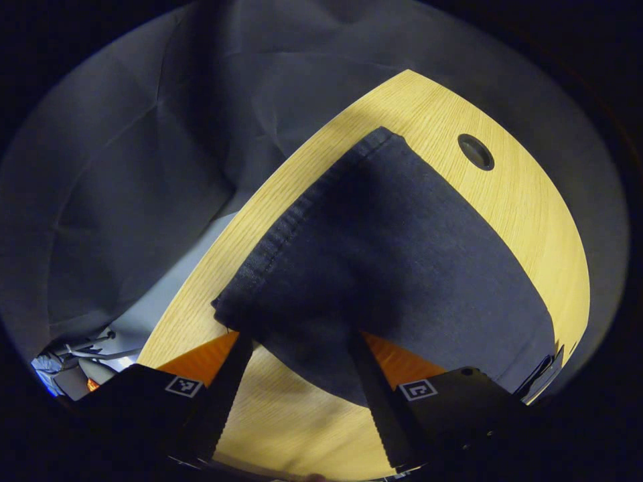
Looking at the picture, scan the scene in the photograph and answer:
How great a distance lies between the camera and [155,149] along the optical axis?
301mm

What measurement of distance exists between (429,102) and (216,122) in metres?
0.463

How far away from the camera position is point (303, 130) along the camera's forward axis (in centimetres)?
53.4

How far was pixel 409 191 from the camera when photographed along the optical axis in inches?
6.80

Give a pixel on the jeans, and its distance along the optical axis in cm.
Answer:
(392,268), 15.9 cm

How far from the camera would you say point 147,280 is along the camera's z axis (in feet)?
2.329

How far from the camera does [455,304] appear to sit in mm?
156

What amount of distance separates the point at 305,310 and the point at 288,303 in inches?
0.52

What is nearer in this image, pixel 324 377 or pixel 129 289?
pixel 324 377

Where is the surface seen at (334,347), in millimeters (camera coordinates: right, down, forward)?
(11, 88, 140)

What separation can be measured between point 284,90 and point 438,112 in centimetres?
36.6

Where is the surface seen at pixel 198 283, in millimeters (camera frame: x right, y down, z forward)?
(-91, 36, 138)

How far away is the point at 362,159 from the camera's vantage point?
173 mm

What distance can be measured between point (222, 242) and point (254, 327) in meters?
0.075

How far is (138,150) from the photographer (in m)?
0.262

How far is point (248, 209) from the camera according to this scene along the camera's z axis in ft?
0.498

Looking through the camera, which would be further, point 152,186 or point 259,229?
point 152,186

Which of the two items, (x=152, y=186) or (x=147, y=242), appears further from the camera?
(x=147, y=242)
